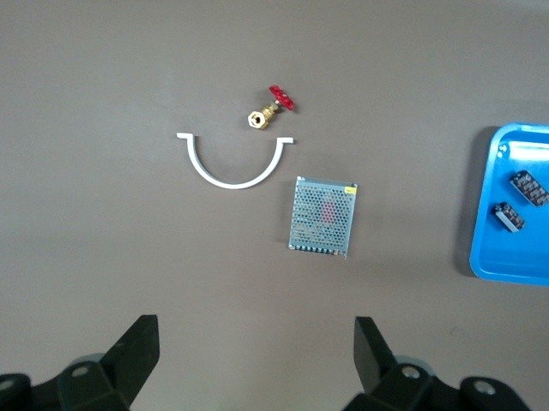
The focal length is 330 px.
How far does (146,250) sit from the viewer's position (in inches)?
24.49

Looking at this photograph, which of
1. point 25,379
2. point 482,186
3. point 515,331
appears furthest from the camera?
point 515,331

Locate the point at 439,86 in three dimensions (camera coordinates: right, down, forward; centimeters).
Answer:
(27.3, -20.6, 55.5)

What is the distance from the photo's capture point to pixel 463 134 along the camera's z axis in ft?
1.846

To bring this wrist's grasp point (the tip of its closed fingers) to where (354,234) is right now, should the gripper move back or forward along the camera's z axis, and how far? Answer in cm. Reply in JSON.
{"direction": "forward", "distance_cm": 43.2}

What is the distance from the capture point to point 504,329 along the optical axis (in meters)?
0.604

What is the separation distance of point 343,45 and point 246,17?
170 mm

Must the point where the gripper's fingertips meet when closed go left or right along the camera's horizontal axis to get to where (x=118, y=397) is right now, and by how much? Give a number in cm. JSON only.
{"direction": "left", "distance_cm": 3.1}

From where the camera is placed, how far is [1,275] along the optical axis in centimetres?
64.4

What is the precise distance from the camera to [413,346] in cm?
61.8

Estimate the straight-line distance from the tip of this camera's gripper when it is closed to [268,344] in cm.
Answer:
50.9

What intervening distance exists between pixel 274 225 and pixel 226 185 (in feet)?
0.372

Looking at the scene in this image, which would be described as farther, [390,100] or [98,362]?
[390,100]

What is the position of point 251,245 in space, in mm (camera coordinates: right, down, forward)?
(-47, 66, 610)

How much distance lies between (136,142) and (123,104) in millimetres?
71

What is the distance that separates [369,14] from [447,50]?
142 mm

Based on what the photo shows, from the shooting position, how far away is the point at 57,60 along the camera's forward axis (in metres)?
0.584

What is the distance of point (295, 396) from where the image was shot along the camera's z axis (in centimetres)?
64.4

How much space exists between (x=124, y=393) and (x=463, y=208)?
1.974 feet

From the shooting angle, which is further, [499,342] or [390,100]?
[499,342]

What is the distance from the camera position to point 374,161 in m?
0.577

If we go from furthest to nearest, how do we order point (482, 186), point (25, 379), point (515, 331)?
point (515, 331) → point (482, 186) → point (25, 379)

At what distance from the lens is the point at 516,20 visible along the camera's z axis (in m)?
0.535

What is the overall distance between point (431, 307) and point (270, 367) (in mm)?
322

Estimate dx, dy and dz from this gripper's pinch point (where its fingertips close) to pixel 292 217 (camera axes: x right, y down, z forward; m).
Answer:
(0.037, -0.047, 0.399)

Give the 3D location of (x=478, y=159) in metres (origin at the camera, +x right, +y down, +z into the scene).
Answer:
(0.346, -0.085, 0.567)

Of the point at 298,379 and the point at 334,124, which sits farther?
the point at 298,379
